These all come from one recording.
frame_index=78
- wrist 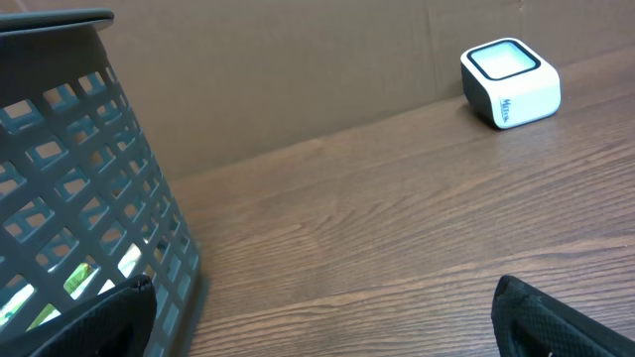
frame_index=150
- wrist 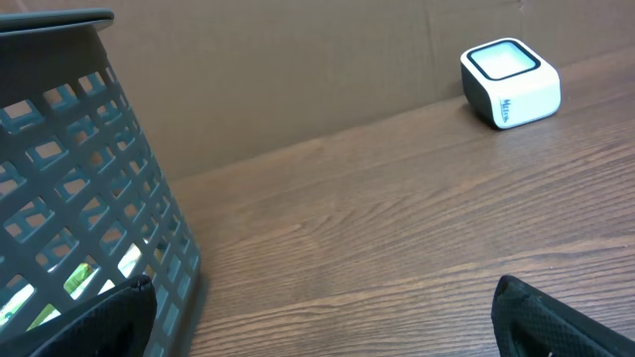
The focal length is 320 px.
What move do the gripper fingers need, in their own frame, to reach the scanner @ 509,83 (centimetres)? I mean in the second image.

right by 25 cm, up by 0 cm, forward by 37 cm

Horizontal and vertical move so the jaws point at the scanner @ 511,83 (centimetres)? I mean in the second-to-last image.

right by 25 cm, up by 0 cm

